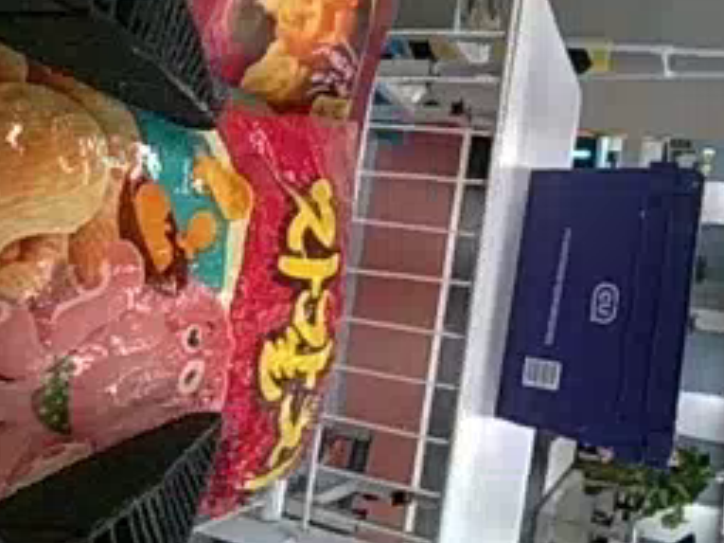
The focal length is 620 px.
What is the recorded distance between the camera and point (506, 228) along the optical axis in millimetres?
1085

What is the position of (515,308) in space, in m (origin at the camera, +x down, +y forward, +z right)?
(0.070, 1.148, 0.294)

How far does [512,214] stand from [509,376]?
0.303 metres

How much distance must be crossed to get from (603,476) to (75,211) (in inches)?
327.20

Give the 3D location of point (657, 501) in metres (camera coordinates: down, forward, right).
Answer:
(2.872, 7.193, 3.662)

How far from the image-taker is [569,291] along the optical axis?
109.6cm

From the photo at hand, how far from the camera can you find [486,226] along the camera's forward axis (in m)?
0.997

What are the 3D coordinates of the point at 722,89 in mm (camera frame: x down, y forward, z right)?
(-600, 1860, 1181)

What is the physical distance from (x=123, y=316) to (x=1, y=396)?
0.032 meters

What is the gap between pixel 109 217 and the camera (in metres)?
0.160

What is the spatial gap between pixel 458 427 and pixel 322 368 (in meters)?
0.786

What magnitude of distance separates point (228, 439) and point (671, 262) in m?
0.984

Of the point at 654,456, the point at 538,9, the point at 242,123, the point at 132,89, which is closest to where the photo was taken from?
the point at 132,89

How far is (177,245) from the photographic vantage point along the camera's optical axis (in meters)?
0.180

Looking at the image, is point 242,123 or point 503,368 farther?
point 503,368

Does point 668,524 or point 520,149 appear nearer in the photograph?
point 520,149

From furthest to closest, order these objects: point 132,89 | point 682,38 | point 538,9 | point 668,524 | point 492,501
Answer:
point 668,524 → point 682,38 → point 492,501 → point 538,9 → point 132,89

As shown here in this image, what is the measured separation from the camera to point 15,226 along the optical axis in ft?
0.467

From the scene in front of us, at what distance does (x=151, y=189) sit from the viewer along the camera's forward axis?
17.0 centimetres

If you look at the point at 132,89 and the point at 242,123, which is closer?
the point at 132,89

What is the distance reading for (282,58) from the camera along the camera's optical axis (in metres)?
0.259

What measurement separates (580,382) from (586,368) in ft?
0.090

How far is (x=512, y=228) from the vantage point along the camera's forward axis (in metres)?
1.108
